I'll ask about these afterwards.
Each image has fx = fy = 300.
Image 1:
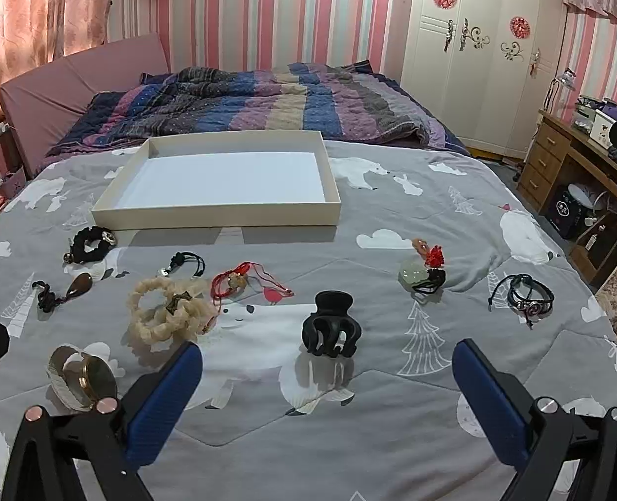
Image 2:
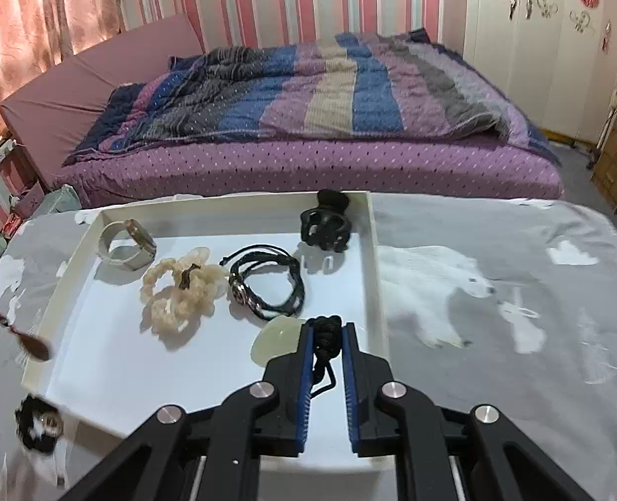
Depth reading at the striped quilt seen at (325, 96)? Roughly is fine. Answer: About 1073 mm
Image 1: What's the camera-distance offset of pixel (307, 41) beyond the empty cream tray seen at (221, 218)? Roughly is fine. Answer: About 2048 mm
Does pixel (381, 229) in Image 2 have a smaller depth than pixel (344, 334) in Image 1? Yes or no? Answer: No
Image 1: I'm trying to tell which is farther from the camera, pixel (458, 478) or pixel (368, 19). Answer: Pixel (368, 19)
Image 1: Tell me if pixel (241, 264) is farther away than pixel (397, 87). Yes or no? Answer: No
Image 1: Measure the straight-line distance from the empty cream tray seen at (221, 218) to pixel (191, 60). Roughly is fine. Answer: About 3027 mm
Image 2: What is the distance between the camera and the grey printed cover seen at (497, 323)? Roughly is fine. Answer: About 214 mm
